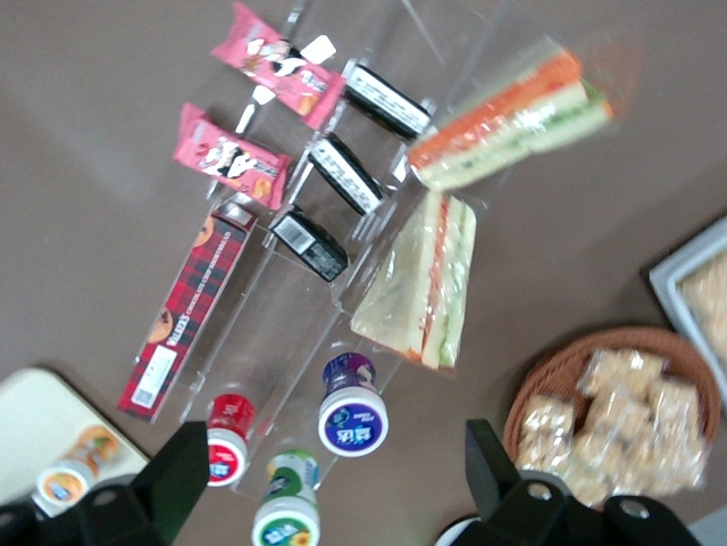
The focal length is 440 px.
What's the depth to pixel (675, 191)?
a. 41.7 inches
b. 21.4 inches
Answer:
b. 21.4 inches
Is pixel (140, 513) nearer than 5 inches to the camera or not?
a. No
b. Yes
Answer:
b. Yes
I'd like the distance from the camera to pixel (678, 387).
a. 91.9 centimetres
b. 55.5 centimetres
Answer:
b. 55.5 centimetres
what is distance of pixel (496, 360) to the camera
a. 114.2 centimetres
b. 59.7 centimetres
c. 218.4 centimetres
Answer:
b. 59.7 centimetres
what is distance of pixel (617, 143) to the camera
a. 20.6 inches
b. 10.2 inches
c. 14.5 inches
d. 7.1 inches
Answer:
a. 20.6 inches
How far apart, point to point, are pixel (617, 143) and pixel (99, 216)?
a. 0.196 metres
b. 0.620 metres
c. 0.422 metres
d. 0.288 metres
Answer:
b. 0.620 metres
